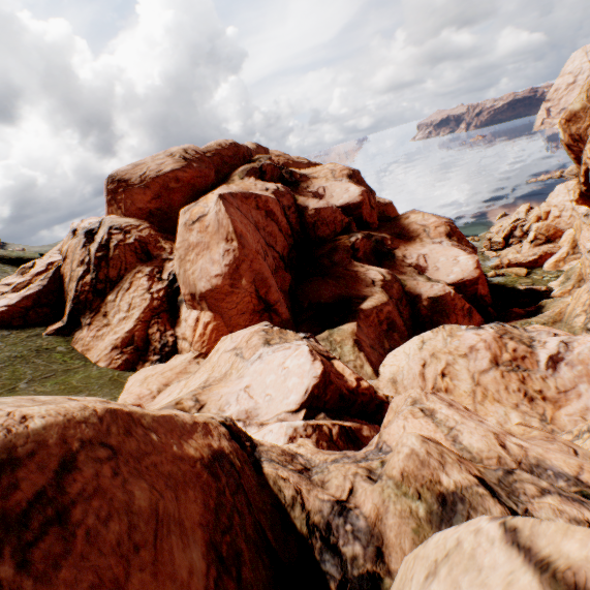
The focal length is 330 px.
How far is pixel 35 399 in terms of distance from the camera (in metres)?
2.42

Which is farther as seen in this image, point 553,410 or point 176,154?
point 176,154

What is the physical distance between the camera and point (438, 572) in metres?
1.70

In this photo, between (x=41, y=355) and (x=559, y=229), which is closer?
(x=41, y=355)

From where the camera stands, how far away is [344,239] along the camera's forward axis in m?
36.0

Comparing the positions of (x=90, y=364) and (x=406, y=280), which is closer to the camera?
(x=90, y=364)

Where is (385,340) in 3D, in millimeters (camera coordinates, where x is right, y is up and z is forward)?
(7130, -3540, 26605)

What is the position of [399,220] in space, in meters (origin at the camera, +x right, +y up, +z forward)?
(14.11, 10.24, 45.44)

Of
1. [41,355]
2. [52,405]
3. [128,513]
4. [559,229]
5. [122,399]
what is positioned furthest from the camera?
[559,229]

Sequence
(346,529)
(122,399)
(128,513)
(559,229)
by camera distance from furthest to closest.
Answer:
(559,229), (122,399), (346,529), (128,513)

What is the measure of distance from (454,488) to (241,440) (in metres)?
2.29

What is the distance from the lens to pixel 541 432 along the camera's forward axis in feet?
18.9

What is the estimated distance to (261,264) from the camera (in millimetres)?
26587

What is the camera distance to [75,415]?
6.88 feet

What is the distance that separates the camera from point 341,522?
128 inches

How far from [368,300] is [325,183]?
23487mm

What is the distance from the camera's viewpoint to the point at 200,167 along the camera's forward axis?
39.0m

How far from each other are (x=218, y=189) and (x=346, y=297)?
58.3ft

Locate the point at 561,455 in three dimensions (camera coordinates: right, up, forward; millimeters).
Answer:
(3196, -1917, 4167)

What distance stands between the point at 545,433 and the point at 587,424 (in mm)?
9614

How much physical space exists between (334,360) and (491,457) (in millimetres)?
13483

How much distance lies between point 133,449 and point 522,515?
3.22 meters

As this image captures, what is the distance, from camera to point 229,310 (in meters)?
25.7
